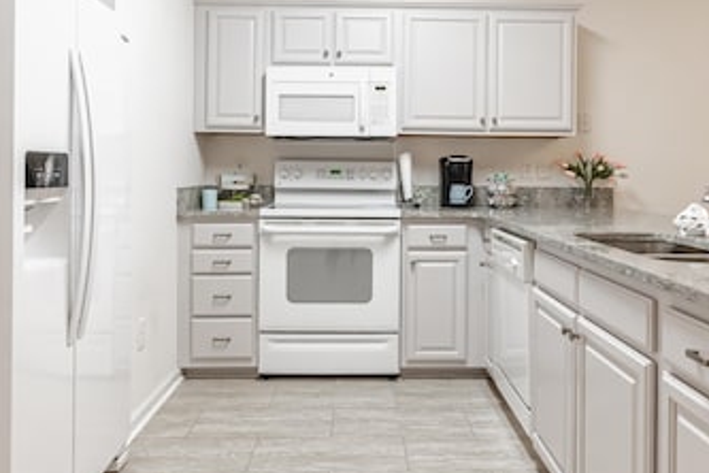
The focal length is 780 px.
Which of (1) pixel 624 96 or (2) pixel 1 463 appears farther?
(1) pixel 624 96

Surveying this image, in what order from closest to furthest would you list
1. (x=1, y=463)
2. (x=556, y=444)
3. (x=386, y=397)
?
(x=1, y=463) < (x=556, y=444) < (x=386, y=397)

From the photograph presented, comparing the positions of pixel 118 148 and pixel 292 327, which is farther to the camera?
pixel 292 327

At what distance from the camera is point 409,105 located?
4.55 m

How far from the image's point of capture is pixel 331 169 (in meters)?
4.72

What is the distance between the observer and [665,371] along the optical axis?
1.73 metres

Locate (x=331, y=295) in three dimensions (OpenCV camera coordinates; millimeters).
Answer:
(-125, 310, 4229)

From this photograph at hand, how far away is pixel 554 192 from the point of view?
4858 millimetres

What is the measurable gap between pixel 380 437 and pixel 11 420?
1715 millimetres

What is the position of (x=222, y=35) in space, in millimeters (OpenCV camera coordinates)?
(-770, -1177, 4465)

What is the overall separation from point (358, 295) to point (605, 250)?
217 cm

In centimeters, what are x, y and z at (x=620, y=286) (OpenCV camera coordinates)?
(68, 13, 199)

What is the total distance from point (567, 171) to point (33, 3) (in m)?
3.61

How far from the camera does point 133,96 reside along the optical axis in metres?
3.28

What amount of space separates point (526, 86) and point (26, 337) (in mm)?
3289

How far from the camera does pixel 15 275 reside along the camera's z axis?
1.98 m

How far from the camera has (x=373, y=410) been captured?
3749 mm

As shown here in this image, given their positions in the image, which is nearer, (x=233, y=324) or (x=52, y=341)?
(x=52, y=341)

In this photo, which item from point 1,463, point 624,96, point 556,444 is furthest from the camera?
point 624,96

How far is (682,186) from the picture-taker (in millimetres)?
4954

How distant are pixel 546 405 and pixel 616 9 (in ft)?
10.0

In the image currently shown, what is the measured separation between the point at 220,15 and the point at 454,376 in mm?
2452

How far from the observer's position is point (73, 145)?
2.28 metres
